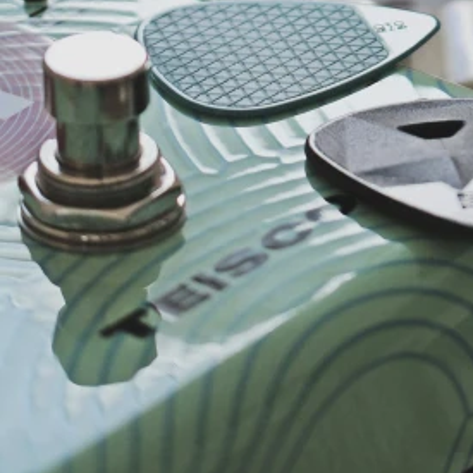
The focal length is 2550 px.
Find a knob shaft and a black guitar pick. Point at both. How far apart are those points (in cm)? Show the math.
Knob shaft: at (97, 100), depth ≈ 23.1 cm
Black guitar pick: at (442, 157), depth ≈ 24.4 cm
Difference across the image ≈ 3.2 cm
Depth difference = 24.4 - 23.1 = 1.3 cm
Total distance = sqrt(difference across the image^2 + depth difference^2) = sqrt(3.2^2 + 1.3^2) = 3.5 cm
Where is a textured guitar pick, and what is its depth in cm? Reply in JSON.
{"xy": [274, 50], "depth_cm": 27.1}
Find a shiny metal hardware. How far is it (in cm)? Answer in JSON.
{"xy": [98, 152], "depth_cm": 23.7}
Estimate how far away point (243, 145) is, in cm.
25.2
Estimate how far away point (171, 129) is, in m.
0.255
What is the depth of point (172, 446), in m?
0.217
